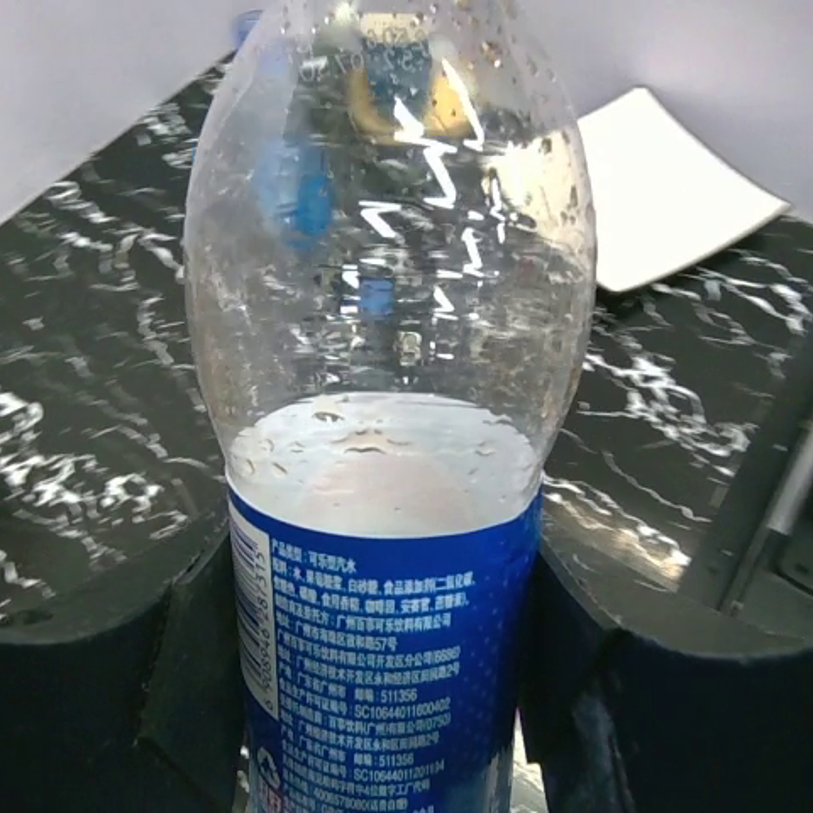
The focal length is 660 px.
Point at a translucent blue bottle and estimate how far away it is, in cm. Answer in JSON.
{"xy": [388, 229], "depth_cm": 8.3}
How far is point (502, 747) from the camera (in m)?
0.107
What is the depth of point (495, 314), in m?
0.086
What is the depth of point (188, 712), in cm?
8.1
